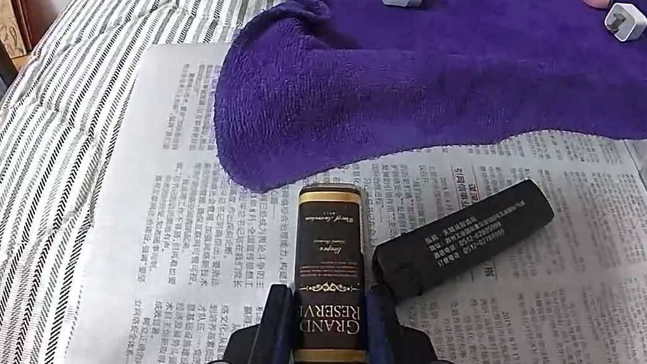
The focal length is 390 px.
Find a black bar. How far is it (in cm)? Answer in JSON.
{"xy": [464, 241], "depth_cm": 13.0}
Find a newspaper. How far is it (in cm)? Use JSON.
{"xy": [182, 202], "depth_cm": 13.9}
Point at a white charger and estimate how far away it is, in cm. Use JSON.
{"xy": [624, 21], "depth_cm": 22.1}
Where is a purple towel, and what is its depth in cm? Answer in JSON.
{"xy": [460, 63], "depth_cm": 13.9}
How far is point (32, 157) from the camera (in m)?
0.149
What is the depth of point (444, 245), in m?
0.128
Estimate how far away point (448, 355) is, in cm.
11.7
